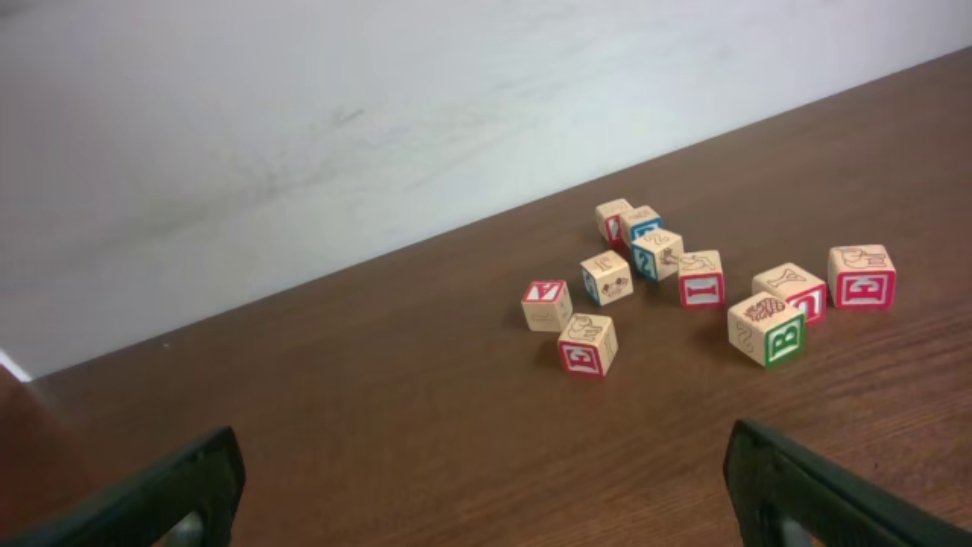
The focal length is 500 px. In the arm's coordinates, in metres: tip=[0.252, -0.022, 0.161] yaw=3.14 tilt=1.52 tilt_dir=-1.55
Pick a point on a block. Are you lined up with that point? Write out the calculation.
Block: at (861, 274)
Going straight down, the gripper lands: below the picture
Gap right in the picture ~ 0.208 m
Gap up in the picture ~ 0.207 m
Picture right, in the arm's axes = (cos(yaw), sin(yaw)) = (cos(3.14), sin(3.14)) = (-1.000, 0.002)
Picture up, in the arm's axes = (-sin(yaw), cos(yaw)) = (-0.002, -1.000)
Move = gap right * picture right + gap up * picture up = 0.208 * (-1.000, 0.002) + 0.207 * (-0.002, -1.000) = (-0.208, -0.207) m
Target = tip + move = (0.252, -0.022) + (-0.208, -0.207) = (0.044, -0.229) m
Distance to move = sqrt((-0.208)**2 + (-0.207)**2) = 0.293 m
Lined up (within 0.02 m)? 0.293 >= 0.02, so no
